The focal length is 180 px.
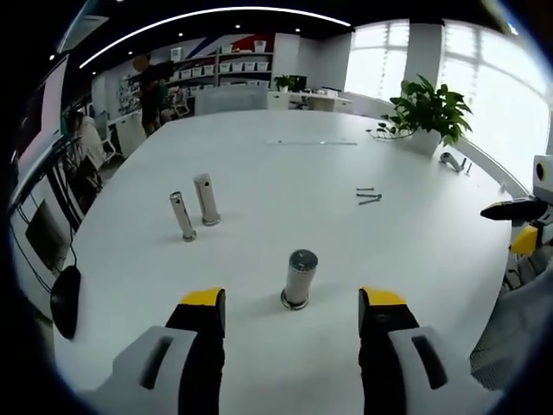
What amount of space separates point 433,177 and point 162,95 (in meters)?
4.187

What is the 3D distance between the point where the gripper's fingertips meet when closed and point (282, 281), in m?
0.059

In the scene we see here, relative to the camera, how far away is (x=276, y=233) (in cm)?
22.2

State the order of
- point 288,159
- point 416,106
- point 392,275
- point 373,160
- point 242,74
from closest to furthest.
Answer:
point 392,275
point 288,159
point 373,160
point 416,106
point 242,74

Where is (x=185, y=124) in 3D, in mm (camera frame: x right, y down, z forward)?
(-474, -400, 675)

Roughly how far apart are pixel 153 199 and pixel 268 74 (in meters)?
5.262

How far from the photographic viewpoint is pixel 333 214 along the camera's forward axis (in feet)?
0.841

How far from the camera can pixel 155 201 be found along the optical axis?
0.815ft

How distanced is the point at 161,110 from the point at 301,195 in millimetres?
4069

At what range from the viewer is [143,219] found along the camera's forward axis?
216 millimetres

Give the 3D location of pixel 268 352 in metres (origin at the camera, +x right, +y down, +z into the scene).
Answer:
(-0.016, 0.117, 0.117)

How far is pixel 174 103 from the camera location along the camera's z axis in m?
3.308

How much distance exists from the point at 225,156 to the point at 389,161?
442mm

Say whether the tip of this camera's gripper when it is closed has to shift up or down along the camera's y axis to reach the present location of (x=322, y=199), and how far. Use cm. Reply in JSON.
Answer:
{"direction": "up", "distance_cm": 7.7}

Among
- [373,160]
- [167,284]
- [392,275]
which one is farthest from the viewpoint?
[373,160]

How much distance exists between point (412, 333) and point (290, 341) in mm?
110

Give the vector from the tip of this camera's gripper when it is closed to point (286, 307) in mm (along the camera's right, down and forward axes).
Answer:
(-5, 30, 36)

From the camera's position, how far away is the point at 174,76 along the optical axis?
316.3 cm

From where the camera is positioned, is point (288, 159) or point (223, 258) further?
point (288, 159)

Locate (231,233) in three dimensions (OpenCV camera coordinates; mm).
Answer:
(-70, 27, 216)

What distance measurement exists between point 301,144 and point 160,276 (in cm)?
44.1

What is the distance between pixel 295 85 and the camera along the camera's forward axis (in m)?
2.894

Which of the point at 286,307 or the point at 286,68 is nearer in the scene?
the point at 286,307

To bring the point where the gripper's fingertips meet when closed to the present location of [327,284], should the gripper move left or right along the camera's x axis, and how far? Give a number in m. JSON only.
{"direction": "right", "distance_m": 0.037}

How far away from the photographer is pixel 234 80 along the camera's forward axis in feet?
12.677

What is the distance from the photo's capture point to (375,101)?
8.627 feet

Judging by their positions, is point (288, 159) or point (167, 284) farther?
point (288, 159)
